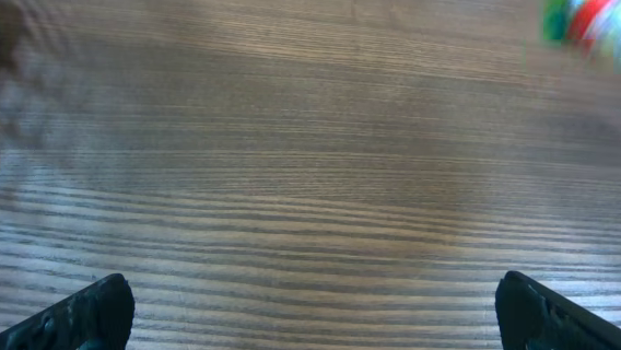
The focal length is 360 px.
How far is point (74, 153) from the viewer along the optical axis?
21.4cm

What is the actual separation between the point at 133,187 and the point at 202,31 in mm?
141

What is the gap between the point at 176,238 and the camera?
19.9cm

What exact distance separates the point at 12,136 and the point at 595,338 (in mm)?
280

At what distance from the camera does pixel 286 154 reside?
23.5cm

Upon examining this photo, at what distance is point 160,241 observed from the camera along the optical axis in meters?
0.197

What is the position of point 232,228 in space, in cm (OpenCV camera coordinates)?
(-4.5, 3.1, 20.7)

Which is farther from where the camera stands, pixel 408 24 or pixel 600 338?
pixel 408 24

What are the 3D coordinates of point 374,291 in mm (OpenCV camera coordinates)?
(36, 66, 201)

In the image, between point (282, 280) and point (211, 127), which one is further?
point (211, 127)

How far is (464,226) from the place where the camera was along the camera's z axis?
228 millimetres

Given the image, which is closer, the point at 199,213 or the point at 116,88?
the point at 199,213

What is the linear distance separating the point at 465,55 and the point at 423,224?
0.177 metres

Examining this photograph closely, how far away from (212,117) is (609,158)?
30.9 centimetres

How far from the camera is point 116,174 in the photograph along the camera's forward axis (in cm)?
21.2

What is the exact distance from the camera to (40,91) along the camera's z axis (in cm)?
23.2

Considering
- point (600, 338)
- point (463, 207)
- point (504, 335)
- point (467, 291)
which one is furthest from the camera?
point (463, 207)

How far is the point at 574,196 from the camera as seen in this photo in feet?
0.829

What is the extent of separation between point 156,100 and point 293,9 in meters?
0.146

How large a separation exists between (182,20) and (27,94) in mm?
119

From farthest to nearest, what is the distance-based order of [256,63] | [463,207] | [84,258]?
[256,63] → [463,207] → [84,258]

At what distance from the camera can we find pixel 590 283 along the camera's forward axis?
0.221 metres

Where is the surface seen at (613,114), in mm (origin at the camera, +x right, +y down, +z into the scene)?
(267, -53, 302)
